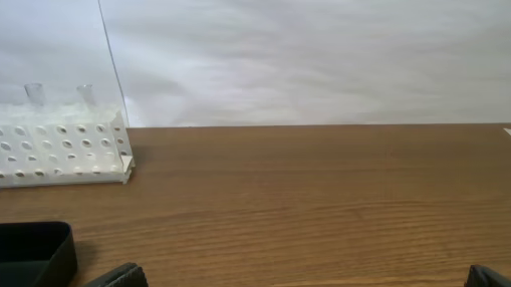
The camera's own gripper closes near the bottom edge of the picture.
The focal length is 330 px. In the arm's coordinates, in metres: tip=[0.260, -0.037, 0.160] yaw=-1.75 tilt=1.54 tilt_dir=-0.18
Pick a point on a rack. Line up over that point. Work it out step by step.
Rack: pixel (54, 149)
Going straight down, the gripper lands: below the picture
Offset right in the picture ~ -0.312 m
Offset up in the picture ~ 0.290 m
Picture right, in the arm's axes = (cos(yaw), sin(yaw)) = (cos(-1.75), sin(-1.75)) = (-0.178, -0.984)
Picture up, in the arm's axes = (-sin(yaw), cos(yaw)) = (0.984, -0.178)
Move = offset right * picture right + offset up * picture up = -0.312 * (-0.178, -0.984) + 0.290 * (0.984, -0.178) = (0.341, 0.255) m
Goal = tip + move = (0.260, -0.037) + (0.341, 0.255) = (0.601, 0.218) m
Length of the move = sqrt(0.341**2 + 0.255**2) = 0.426 m
Lined up before moving (within 0.02 m)? 0.426 >= 0.02, so no
